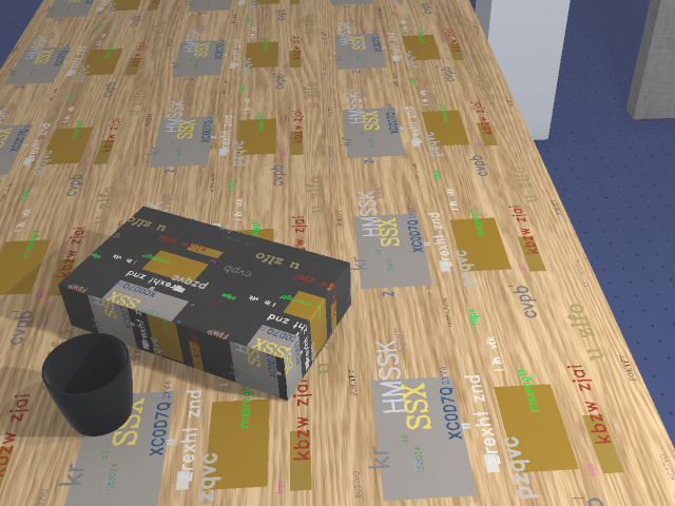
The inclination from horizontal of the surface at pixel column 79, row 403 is 86°.
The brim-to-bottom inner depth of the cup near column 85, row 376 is 40mm.
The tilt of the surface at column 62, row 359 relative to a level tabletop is 85°.
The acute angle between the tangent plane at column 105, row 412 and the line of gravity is 8°.
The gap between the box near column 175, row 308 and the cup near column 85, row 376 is 29mm.
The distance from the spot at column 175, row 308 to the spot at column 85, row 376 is 70mm.
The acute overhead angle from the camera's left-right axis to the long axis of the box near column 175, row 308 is 25°.
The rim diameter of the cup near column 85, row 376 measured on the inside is 48mm.
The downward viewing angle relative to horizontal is 39°.
